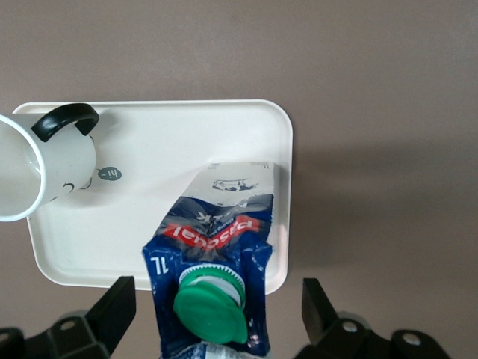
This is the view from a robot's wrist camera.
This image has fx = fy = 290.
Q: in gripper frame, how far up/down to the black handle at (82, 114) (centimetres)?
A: up by 10.8 centimetres
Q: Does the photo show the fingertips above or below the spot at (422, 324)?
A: above
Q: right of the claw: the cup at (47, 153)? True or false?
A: false
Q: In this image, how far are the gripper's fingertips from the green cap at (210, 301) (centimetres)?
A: around 4.7 centimetres
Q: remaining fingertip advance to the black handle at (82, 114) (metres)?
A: around 0.114 metres
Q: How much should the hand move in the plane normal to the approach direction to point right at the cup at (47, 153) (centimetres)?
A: left by 15.7 centimetres and up by 7.3 centimetres
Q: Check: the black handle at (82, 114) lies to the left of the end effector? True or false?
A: true
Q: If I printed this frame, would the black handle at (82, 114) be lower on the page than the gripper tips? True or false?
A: false
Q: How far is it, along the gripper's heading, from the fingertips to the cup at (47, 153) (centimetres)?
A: around 9.6 centimetres
